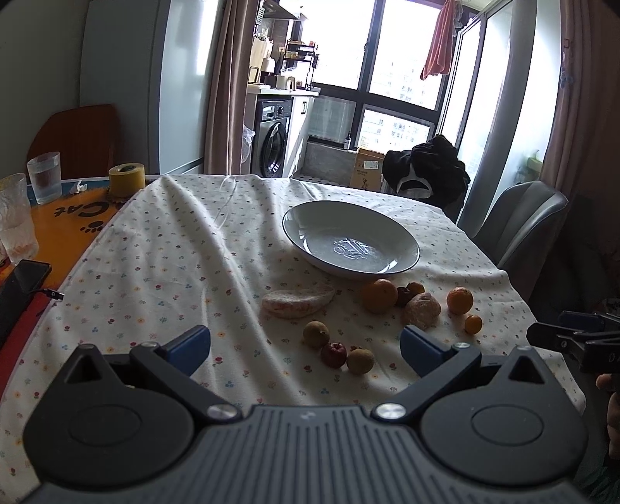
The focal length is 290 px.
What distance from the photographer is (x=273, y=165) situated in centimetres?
209.6

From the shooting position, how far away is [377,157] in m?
2.435

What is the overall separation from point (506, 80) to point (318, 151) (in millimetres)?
2108

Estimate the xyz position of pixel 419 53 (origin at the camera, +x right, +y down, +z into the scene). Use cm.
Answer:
(108.2, -196.2, 208.6)

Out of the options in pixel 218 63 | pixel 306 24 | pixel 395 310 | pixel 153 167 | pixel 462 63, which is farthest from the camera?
pixel 306 24

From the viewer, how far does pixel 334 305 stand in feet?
1.095

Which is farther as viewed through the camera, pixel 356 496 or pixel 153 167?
pixel 153 167

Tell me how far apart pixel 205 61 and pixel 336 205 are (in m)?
0.996

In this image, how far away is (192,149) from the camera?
1.130 meters

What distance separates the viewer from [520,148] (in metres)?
1.061

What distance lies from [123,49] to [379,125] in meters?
2.520

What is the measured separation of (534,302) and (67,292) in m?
1.685

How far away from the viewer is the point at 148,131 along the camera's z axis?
2.847 ft

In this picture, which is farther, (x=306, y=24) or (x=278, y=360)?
(x=306, y=24)

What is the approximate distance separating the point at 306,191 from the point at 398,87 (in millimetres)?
2503

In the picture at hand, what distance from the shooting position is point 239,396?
0.719ft

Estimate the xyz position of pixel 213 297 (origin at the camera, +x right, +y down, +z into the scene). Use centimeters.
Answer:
(-10.5, 4.4, 31.0)

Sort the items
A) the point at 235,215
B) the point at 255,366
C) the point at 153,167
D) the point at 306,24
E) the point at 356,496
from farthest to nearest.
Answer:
the point at 306,24 → the point at 153,167 → the point at 235,215 → the point at 255,366 → the point at 356,496

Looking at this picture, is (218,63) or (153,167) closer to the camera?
(153,167)

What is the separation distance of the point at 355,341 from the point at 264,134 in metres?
1.742

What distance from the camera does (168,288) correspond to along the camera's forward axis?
1.005 ft

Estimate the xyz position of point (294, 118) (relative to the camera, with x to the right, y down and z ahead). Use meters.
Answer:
(-0.102, -1.176, 2.219)

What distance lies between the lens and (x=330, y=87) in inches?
101.03
